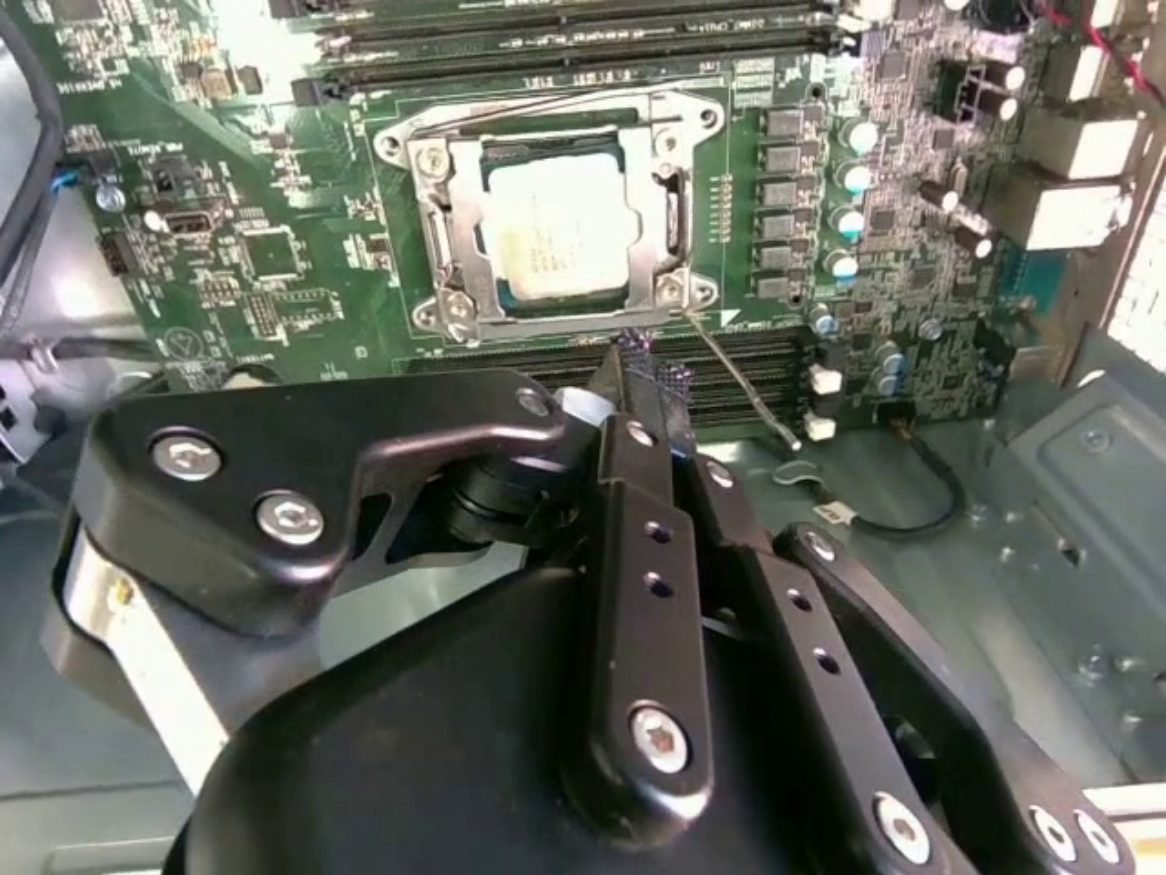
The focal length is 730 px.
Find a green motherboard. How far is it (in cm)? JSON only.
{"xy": [337, 190], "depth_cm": 21.9}
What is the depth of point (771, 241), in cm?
23.3
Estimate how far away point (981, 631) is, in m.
0.203
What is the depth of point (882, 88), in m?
0.209
